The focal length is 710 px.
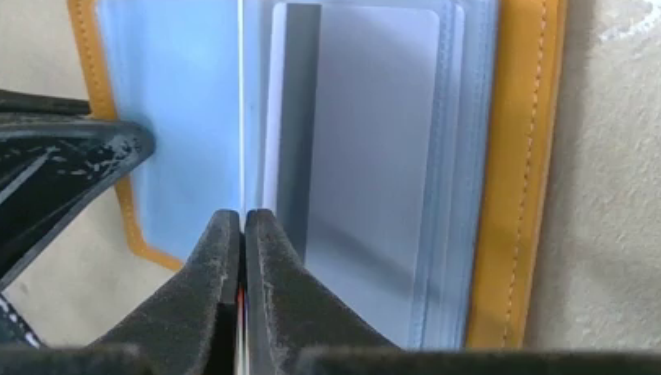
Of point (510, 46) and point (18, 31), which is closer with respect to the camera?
point (510, 46)

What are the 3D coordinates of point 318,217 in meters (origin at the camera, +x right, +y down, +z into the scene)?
(-0.004, 0.008, 0.194)

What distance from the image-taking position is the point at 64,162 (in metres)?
0.218

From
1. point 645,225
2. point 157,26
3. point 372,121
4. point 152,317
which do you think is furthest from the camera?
point 157,26

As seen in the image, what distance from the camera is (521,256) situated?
16.0 cm

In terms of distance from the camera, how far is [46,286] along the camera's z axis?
328 millimetres

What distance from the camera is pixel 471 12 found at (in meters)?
0.154

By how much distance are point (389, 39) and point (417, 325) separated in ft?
0.227

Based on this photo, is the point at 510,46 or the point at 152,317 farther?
the point at 510,46

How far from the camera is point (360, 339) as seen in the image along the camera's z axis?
8.3 cm

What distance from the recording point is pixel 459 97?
160 mm

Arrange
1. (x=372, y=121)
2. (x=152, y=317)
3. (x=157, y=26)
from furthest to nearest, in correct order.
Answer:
(x=157, y=26) → (x=372, y=121) → (x=152, y=317)

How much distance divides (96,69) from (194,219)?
67mm

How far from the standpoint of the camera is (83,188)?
0.743ft

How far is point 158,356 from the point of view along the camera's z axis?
7.4 centimetres

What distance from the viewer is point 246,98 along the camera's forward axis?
20.0 centimetres

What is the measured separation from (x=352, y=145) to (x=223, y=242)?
7.0cm

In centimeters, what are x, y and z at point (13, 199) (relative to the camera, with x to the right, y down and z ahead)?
(-10.0, 0.4, 21.4)

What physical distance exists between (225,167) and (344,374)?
0.184 metres

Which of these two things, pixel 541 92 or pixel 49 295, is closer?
pixel 541 92

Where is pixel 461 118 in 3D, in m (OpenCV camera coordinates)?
(0.029, -0.016, 0.161)

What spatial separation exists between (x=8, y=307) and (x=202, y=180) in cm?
19.8

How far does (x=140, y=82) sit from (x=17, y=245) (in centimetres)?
6.7
